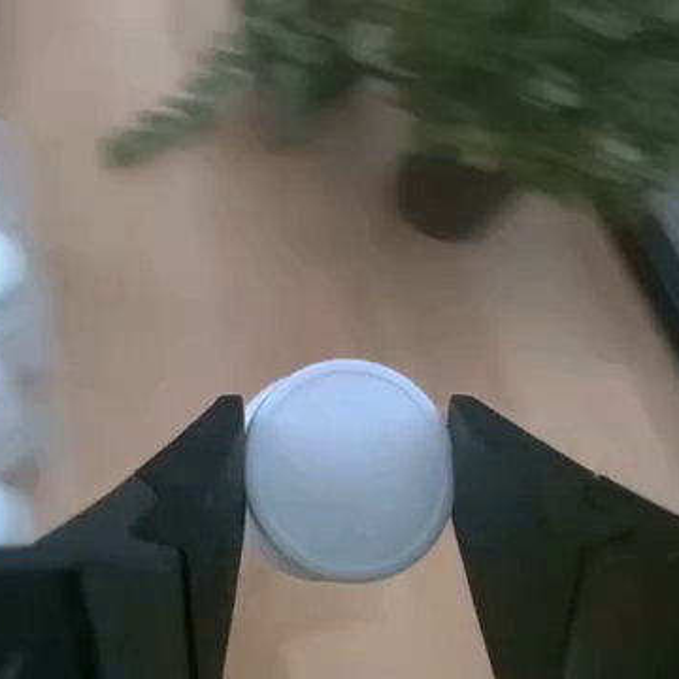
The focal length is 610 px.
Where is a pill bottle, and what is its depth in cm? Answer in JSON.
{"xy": [347, 468], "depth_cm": 9.3}
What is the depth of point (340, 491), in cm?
9.2
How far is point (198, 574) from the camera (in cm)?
6.8
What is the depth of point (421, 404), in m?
0.098
